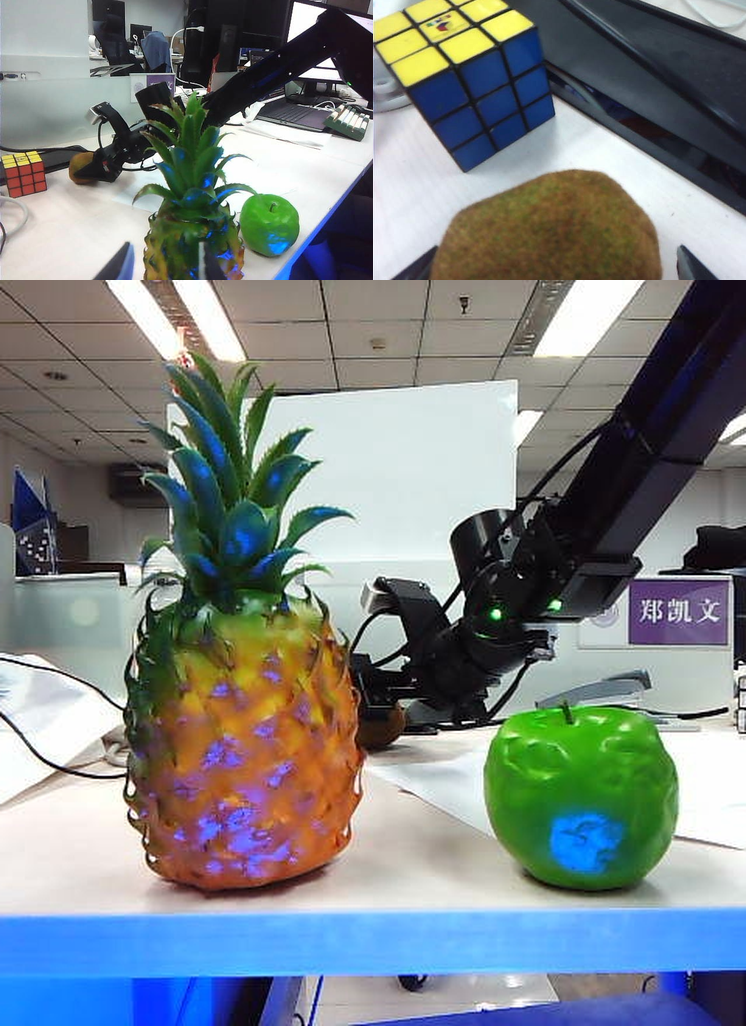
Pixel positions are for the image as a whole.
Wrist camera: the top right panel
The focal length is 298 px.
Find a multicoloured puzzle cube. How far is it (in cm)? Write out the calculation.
Pixel: (469, 72)
Edge pixels: (413, 102), (533, 24)
Size in the image = sqrt((533 - 413)^2 + (102 - 24)^2) = 143 px
Physical size: about 5.5 cm
Distance = focal length * physical size / size in the image = 298 * 5.5 / 143 = 11.5 cm
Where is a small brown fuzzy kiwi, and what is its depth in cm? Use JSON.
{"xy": [548, 235], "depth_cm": 7.8}
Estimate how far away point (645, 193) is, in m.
0.136
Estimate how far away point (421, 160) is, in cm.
15.5
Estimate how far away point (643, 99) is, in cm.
16.4
